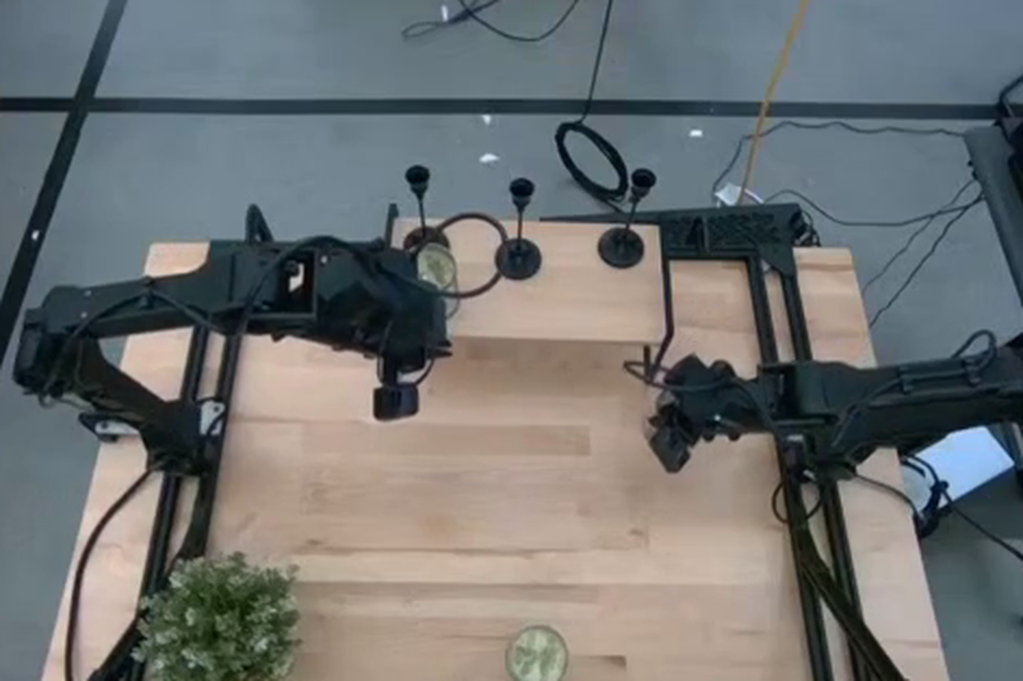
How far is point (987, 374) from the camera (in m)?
0.706
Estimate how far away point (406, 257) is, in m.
0.746
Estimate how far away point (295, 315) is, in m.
0.607
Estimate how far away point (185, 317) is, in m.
0.624
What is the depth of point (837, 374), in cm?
76.3
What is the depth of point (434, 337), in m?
0.685
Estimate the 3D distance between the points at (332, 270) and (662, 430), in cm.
47.3
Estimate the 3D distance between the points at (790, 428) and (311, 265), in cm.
54.2
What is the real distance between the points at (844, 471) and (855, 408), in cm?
20.2
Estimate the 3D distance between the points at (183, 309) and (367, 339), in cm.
16.9
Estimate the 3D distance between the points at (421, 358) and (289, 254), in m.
0.179
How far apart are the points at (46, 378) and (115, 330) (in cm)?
9.7
